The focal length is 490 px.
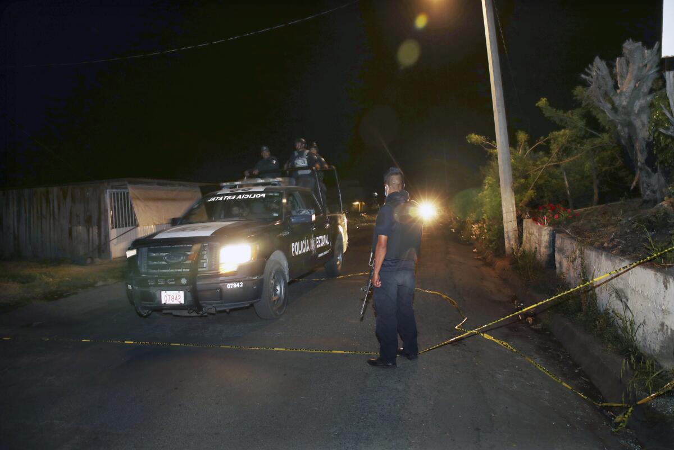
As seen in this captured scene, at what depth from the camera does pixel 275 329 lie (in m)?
6.48

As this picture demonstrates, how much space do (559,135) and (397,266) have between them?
931 centimetres

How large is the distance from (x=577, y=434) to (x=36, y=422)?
4218 mm

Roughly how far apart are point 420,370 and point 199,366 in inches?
90.0

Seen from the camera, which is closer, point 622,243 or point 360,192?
point 622,243

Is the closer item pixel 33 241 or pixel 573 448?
pixel 573 448

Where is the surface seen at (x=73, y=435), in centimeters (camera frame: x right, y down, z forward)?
(-200, 160, 371)

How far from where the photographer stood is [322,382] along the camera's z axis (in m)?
4.62

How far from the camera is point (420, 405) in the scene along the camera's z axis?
4.09 meters

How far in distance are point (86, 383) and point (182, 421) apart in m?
1.48

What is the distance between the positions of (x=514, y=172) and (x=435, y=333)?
8.24 m

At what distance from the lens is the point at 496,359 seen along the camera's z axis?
17.3 feet

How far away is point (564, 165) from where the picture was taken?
13055 millimetres

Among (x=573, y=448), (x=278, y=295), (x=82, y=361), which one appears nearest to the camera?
(x=573, y=448)

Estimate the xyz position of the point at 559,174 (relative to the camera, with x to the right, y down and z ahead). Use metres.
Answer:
(6.31, -1.43, 13.89)

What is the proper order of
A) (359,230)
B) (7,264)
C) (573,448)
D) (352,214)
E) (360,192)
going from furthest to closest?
(360,192), (352,214), (359,230), (7,264), (573,448)

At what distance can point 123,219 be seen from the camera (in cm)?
1457

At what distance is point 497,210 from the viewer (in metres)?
14.5

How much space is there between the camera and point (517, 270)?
32.3 feet

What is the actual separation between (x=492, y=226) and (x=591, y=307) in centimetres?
798

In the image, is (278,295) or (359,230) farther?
(359,230)

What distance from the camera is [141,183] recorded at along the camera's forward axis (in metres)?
14.8

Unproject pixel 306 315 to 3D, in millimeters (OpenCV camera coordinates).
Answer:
(-450, 1324, 7180)
